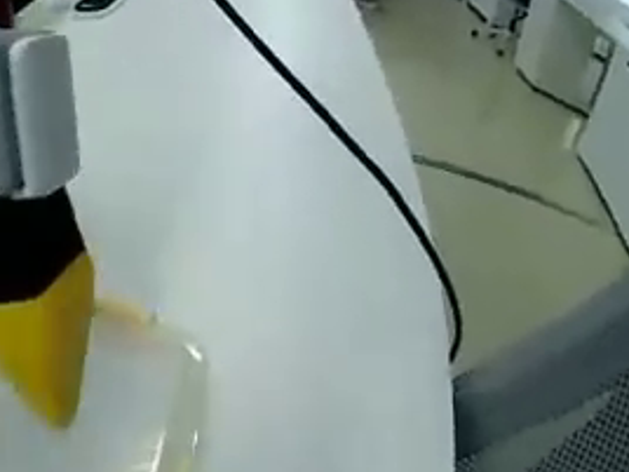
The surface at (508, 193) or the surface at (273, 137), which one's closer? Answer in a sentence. Comparing how far the surface at (273, 137) and the surface at (508, 193) are from the camera, the nearer is the surface at (273, 137).
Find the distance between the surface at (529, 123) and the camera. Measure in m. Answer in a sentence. From the lens, the surface at (529, 123) is about 2.54 m away.
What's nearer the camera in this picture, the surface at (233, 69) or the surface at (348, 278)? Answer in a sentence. Out of the surface at (233, 69) and the surface at (348, 278), closest to the camera is the surface at (348, 278).
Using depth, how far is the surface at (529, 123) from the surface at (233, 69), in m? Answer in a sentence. The Euclidean distance from the surface at (529, 123) to the surface at (233, 69) measures 2.46 m.
